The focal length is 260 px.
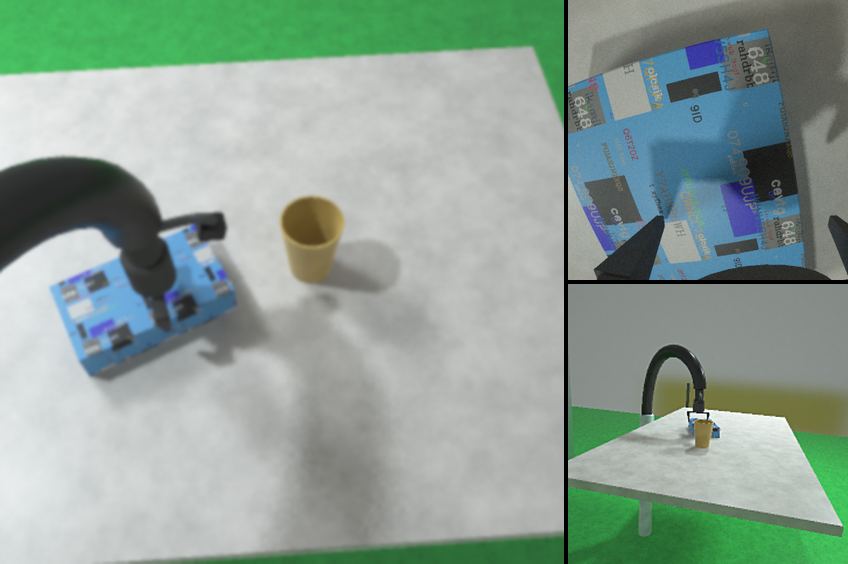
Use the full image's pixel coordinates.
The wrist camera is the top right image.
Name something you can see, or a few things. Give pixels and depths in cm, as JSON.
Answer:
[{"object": "box", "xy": [686, 158], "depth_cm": 12.7}]

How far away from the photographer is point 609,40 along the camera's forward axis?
0.17 meters

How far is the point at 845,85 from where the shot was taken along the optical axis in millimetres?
159

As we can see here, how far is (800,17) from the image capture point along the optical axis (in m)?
0.15

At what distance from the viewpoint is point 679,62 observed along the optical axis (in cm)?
11.5

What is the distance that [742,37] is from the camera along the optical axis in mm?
109

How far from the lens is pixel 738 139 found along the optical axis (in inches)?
4.81

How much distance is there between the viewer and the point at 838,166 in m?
0.18
